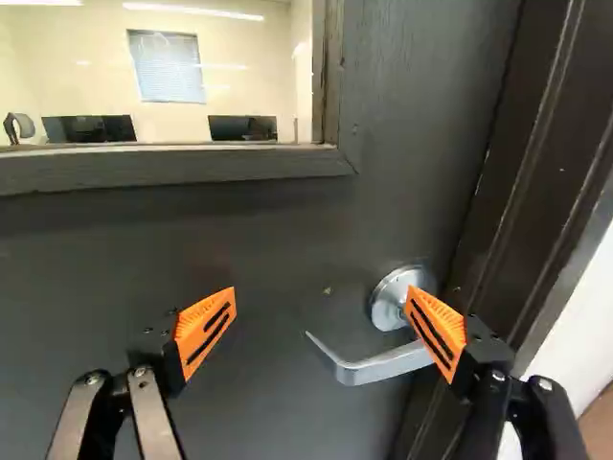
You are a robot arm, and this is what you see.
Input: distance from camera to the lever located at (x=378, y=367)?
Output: Its depth is about 0.183 metres.
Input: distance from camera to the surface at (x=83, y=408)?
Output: Its depth is about 0.087 metres.
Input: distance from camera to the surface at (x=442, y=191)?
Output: Its depth is about 0.216 metres.
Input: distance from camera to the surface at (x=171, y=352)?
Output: Its depth is about 0.113 metres.
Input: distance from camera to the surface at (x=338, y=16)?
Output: Its depth is about 0.133 metres.
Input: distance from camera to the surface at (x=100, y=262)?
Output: Its depth is about 0.149 metres.
